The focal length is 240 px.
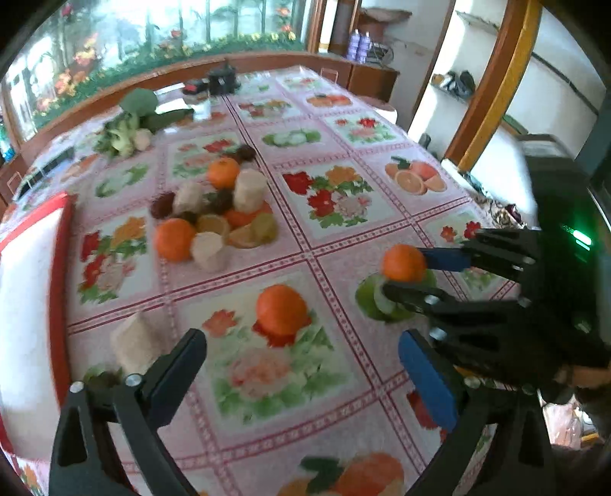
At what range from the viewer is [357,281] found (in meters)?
0.189

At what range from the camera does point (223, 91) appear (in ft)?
1.229

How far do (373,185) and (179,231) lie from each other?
0.210 m

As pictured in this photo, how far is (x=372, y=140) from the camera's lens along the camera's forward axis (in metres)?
0.303

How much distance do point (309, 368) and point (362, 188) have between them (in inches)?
7.67

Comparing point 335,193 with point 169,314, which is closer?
point 169,314

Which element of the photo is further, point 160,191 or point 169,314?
point 160,191

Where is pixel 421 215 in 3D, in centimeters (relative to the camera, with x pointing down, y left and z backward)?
(-5.2, -13.3, -23.3)

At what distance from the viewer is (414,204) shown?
241mm

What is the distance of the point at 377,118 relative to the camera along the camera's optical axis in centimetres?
34.2

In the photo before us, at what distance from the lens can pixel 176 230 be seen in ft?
0.519

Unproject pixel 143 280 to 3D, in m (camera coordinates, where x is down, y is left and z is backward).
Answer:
(0.015, 0.133, -0.163)

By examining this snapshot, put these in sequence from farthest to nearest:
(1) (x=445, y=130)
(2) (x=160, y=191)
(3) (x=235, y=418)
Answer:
(1) (x=445, y=130), (2) (x=160, y=191), (3) (x=235, y=418)

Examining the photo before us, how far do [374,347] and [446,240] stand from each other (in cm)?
14.8

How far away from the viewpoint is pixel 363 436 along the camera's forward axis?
121 millimetres

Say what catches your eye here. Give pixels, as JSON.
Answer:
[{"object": "red-rimmed white tray", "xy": [22, 290]}, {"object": "dark fruit", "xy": [101, 378]}]

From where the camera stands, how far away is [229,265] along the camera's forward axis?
0.600 ft

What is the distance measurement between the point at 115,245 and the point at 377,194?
0.924 ft
